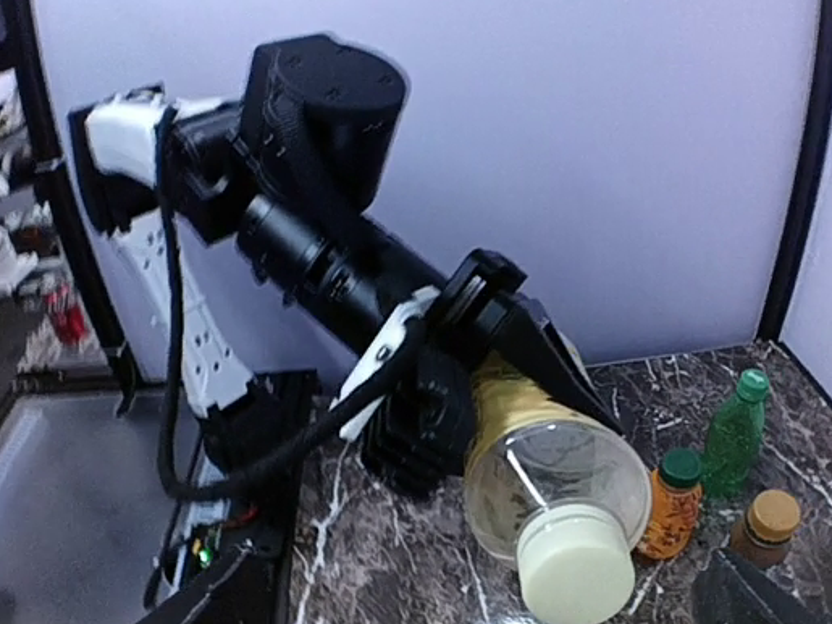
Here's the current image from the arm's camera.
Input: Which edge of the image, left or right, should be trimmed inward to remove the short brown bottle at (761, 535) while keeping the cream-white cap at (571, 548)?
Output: Right
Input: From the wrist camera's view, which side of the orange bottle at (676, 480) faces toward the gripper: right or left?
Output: Left
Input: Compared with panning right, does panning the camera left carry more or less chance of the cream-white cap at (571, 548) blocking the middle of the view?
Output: Less
